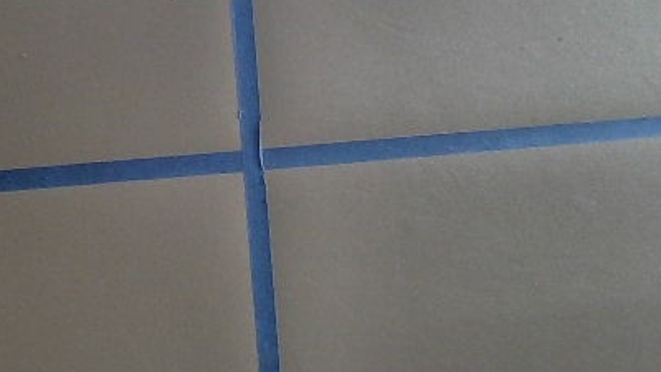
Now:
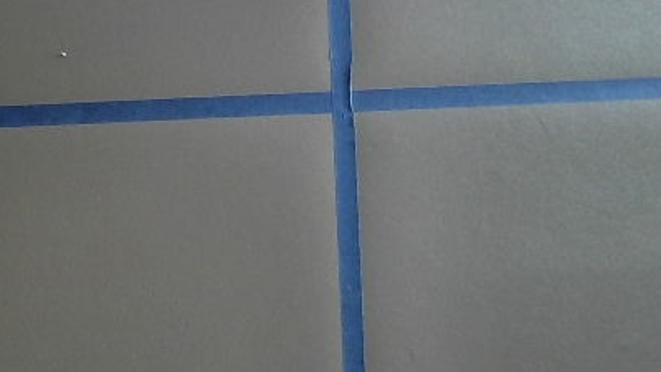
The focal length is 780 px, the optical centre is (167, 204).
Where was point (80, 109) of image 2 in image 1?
out of view
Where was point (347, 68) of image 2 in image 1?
[257, 127]
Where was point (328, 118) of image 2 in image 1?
[238, 177]
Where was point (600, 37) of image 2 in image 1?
[505, 86]
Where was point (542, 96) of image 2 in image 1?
[450, 147]
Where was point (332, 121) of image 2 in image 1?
[243, 180]
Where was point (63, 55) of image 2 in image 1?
out of view
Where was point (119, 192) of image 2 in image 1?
[31, 260]
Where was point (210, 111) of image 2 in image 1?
[120, 175]
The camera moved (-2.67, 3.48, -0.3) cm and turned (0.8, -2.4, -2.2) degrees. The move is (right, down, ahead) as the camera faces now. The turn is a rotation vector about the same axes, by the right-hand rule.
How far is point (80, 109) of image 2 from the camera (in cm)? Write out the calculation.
In image 1: out of view, so can't triangulate
Depth by eye ≈ 36.7 cm
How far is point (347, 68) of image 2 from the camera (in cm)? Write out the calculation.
In image 1: (257, 127)
Lens distortion: small
With the camera's turn undone = (257, 127) rotated by (-0.8, 2.4, 2.2) degrees = (293, 142)
Disparity in y = 142 - 68 = 74 px
Pixels from centre = 142 - 204 = -62 px
Depth = (focal length × move down - pixels from centre × move ahead) / disparity = (780 × 3.48 - (-62) × (-0.3)) / 74 = (2714.4 - 18.6) / 74 = 2695.8 / 74 = 36.4 cm
